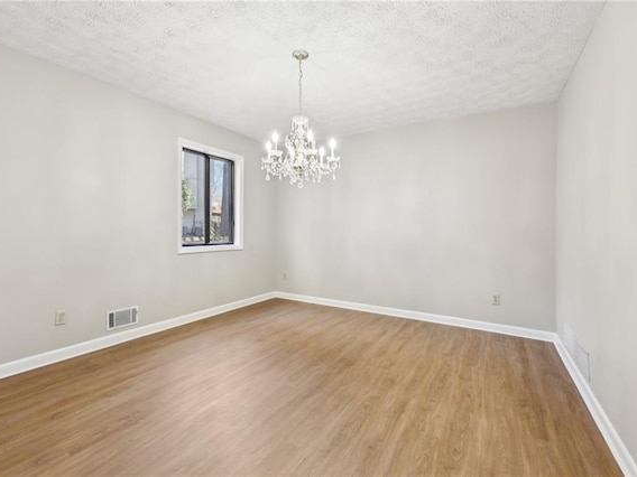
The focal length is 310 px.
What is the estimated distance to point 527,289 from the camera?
369 centimetres

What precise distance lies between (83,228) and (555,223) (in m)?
5.16

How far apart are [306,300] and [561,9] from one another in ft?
15.5

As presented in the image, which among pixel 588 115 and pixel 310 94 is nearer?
pixel 588 115

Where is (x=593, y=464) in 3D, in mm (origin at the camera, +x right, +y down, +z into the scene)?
(1519, 1246, 1657)

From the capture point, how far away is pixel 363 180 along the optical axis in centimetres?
486

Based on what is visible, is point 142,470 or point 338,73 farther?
point 338,73

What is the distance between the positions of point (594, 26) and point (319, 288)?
4462 millimetres

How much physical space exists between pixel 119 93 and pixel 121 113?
21 centimetres

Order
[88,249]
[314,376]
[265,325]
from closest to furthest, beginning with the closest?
1. [314,376]
2. [88,249]
3. [265,325]

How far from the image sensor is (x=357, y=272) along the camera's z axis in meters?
4.96

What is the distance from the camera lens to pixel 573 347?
2.68m

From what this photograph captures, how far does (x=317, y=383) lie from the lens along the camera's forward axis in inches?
102

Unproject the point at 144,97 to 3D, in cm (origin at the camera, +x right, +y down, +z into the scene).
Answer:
(-206, -166, 367)

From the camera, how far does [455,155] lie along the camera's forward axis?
4.12 metres

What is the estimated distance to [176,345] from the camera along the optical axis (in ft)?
11.2

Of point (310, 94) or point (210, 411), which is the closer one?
point (210, 411)

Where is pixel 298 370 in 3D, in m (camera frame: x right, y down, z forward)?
(-0.18, 1.22, 2.83)

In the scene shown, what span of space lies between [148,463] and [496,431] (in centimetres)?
208

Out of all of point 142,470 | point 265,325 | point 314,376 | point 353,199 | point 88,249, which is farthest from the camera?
point 353,199

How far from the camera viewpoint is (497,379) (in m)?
2.65

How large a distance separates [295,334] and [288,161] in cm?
209

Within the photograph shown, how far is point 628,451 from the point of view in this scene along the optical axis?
1581 millimetres
